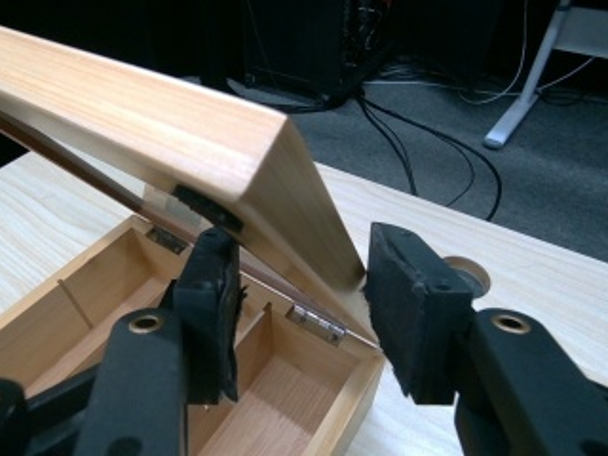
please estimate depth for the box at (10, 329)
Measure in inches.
It's about 10.4 inches away.
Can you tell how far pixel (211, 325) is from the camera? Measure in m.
Around 0.072 metres.
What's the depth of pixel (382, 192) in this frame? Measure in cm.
Estimated at 47.2 centimetres.
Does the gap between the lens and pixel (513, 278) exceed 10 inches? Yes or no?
Yes.
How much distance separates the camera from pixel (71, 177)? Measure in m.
Approximately 0.487 metres.
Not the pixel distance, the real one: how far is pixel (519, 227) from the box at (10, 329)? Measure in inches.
About 54.2 inches.
